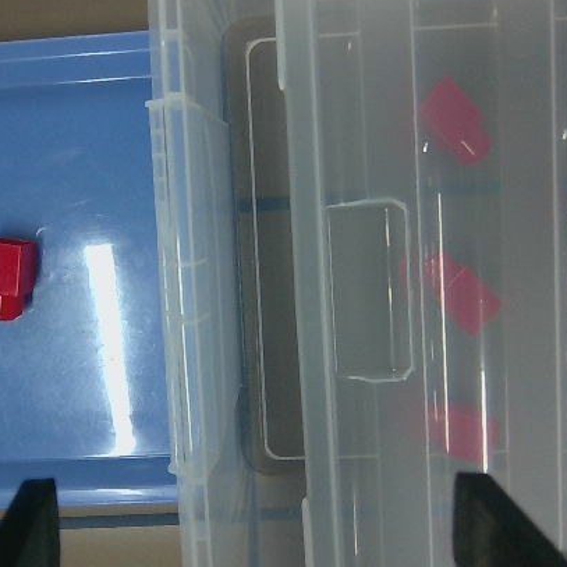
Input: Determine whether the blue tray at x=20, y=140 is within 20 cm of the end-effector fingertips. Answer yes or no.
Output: no
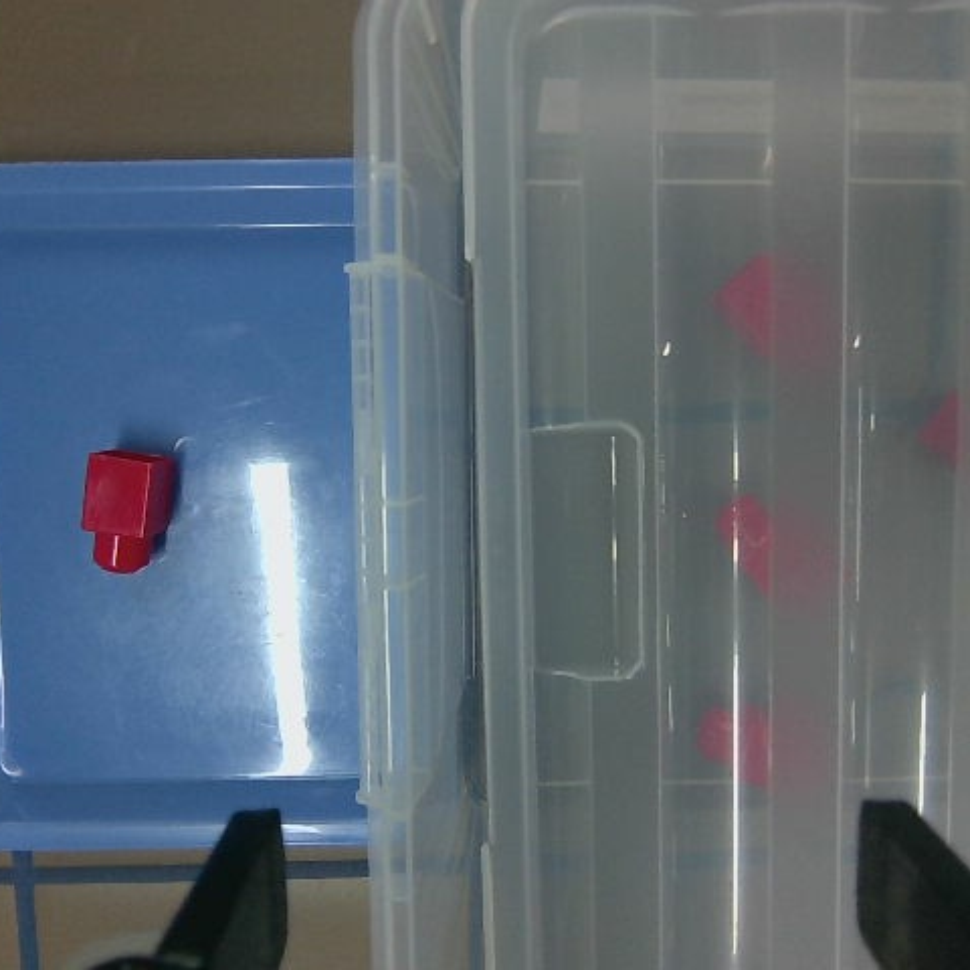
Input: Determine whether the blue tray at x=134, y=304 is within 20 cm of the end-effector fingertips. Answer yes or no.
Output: no
